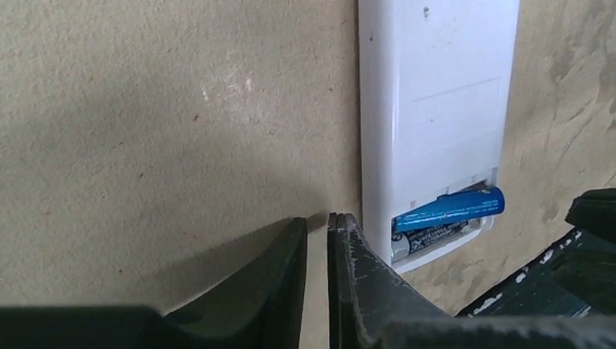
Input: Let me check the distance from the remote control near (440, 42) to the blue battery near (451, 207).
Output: 2.3 in.
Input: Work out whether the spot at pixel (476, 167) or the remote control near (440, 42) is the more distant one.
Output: The spot at pixel (476, 167).
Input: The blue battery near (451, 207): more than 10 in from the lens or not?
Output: No.
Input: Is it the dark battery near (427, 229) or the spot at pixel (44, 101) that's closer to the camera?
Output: The spot at pixel (44, 101).
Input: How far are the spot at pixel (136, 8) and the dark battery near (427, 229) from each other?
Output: 4.6 in.
